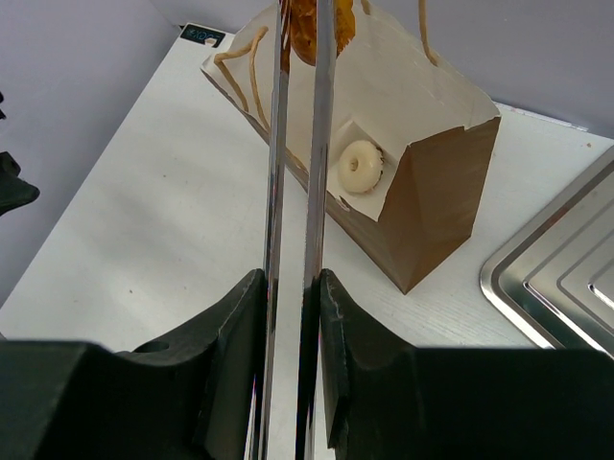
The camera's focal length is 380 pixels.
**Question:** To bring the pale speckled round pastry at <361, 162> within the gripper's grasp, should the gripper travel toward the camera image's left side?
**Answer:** no

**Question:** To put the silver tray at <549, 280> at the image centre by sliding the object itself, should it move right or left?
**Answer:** left

